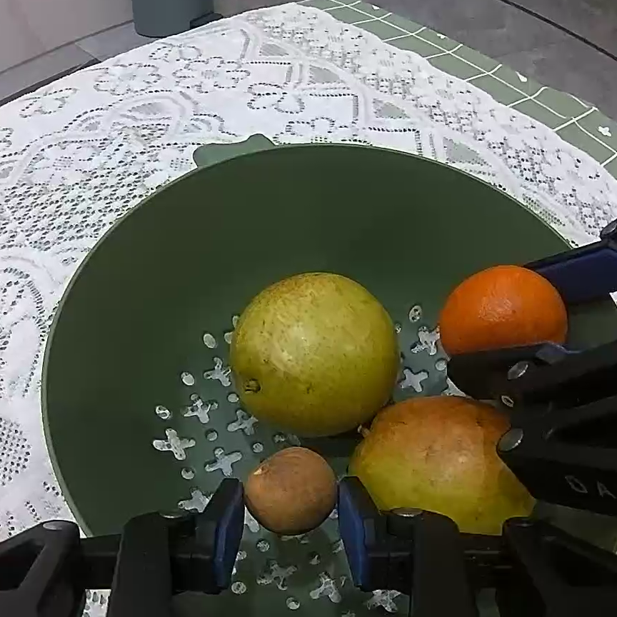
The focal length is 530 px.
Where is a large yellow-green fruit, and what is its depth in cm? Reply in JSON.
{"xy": [314, 355], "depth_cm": 18.0}
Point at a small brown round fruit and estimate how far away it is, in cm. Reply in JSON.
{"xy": [291, 491], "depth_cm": 14.3}
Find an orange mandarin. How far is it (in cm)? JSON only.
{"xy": [504, 308], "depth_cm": 16.6}
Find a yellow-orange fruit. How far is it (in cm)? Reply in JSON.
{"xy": [429, 458], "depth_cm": 16.6}
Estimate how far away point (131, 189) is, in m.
0.311
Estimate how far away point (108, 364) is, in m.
0.180
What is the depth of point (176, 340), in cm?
22.0
